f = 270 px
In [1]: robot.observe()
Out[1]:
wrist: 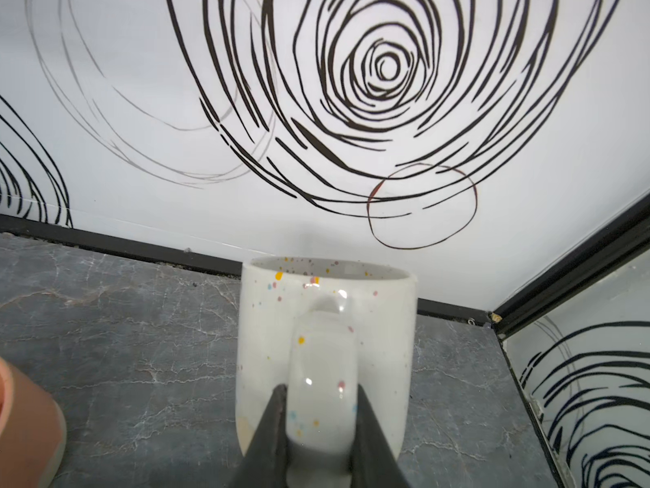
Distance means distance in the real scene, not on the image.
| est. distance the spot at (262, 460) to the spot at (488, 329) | 41.2 centimeters |
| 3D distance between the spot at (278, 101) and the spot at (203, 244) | 20.1 centimeters |
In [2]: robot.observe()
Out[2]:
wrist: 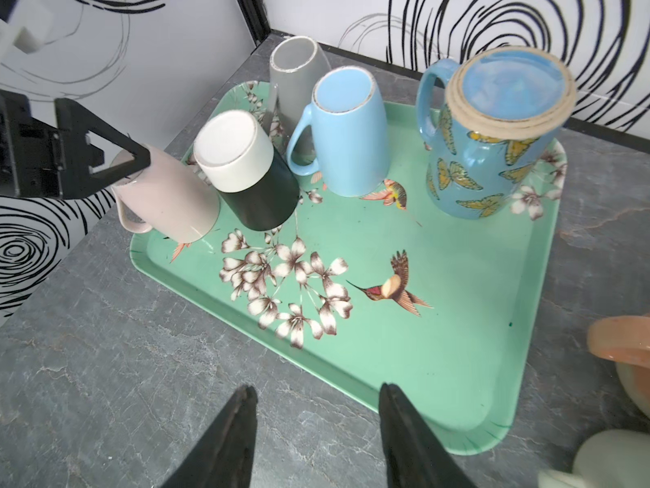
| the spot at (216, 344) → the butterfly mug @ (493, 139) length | 31.2 centimeters |
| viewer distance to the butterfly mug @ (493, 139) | 19.5 centimeters |
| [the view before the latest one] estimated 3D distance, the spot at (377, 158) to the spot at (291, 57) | 11.4 centimeters |
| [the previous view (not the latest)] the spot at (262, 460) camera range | 6.1 centimeters |
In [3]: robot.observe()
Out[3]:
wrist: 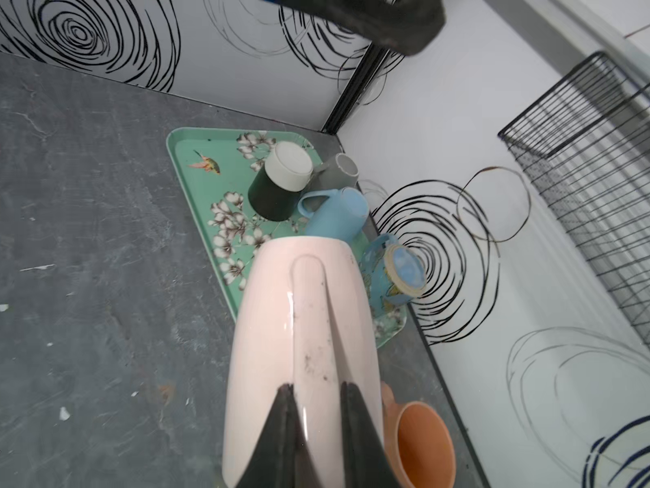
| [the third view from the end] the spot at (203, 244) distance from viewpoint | 35.3 centimeters |
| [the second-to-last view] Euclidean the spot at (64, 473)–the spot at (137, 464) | 9.0 centimeters |
